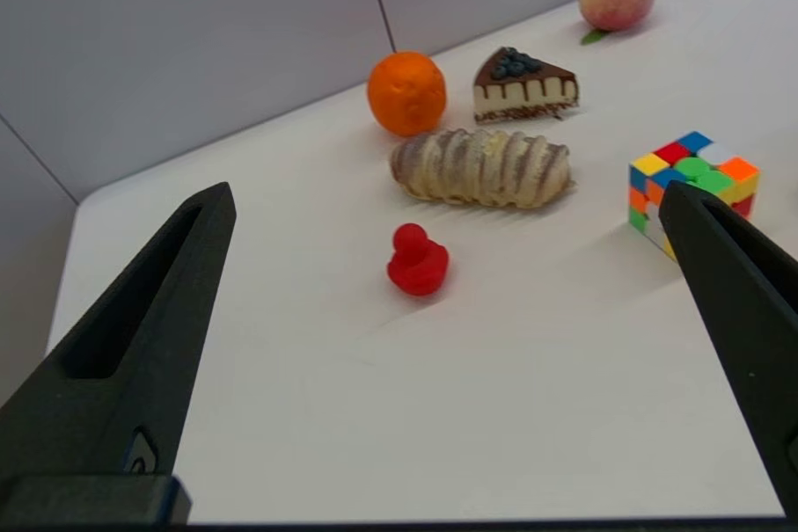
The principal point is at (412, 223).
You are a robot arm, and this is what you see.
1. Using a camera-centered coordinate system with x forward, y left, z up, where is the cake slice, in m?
[0.509, -0.103, 0.120]
